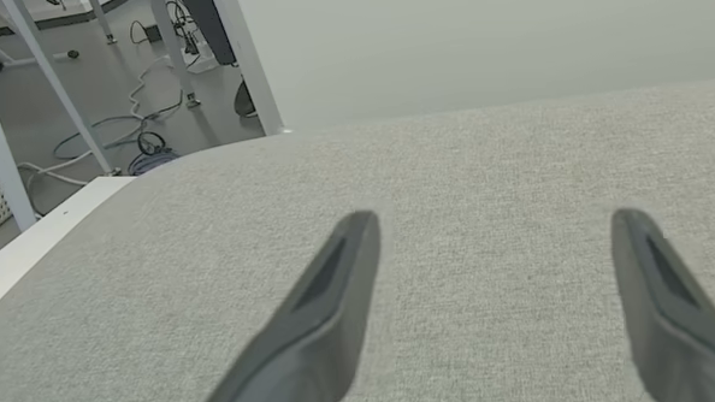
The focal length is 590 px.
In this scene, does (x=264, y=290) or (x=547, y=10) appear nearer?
(x=264, y=290)

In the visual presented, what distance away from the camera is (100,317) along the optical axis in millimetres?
360

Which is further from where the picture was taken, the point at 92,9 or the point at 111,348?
the point at 92,9

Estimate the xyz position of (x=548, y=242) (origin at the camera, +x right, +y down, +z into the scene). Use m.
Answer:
(0.097, 0.021, 0.288)

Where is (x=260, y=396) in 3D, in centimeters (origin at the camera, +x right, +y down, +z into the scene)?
(-1.1, 2.3, 7.2)

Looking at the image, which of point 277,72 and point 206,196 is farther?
point 277,72

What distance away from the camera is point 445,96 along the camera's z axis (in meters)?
0.73

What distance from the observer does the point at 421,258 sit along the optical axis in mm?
307

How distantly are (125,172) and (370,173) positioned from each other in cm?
123.5

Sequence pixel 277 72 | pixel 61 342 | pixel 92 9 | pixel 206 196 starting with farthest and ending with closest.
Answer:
pixel 92 9 → pixel 277 72 → pixel 206 196 → pixel 61 342

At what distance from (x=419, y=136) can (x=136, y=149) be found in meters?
1.32

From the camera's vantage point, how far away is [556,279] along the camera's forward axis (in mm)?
266

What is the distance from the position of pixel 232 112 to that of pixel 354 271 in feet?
5.47

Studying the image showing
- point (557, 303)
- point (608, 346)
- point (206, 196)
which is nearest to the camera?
point (608, 346)

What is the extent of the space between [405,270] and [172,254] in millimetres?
161

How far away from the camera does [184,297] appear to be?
1.136 ft

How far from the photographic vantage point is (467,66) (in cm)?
69.9

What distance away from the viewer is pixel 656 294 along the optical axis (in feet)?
0.26

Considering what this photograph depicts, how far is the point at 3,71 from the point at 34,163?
1242 mm

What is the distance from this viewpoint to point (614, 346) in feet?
0.74

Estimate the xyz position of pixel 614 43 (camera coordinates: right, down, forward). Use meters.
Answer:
(0.296, -0.184, 0.634)

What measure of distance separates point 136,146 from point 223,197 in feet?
4.21

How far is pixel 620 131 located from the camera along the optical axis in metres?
0.36
